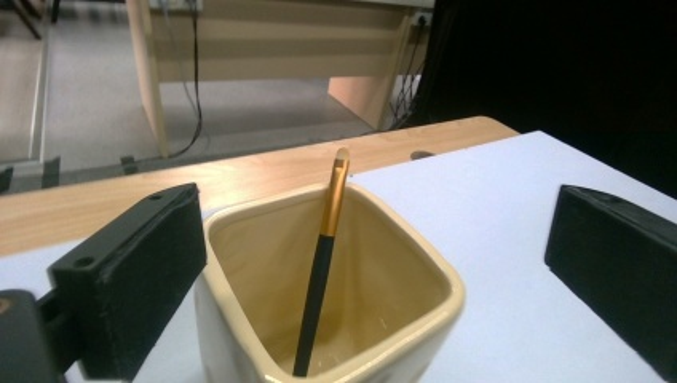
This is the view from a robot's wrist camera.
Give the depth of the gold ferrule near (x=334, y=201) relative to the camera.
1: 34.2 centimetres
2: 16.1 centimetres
2
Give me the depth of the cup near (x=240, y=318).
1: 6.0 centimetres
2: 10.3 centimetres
2
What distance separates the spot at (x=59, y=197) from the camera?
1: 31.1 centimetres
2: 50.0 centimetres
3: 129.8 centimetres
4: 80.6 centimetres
1
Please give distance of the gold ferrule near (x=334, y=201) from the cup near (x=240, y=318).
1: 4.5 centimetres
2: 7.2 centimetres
2
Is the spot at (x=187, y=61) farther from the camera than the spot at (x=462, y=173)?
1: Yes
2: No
1
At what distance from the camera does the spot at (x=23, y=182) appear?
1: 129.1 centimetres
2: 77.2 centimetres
1
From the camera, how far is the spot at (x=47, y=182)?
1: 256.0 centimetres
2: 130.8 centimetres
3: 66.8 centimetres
2
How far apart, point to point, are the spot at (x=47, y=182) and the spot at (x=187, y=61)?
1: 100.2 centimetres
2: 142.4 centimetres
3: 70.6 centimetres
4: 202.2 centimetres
3
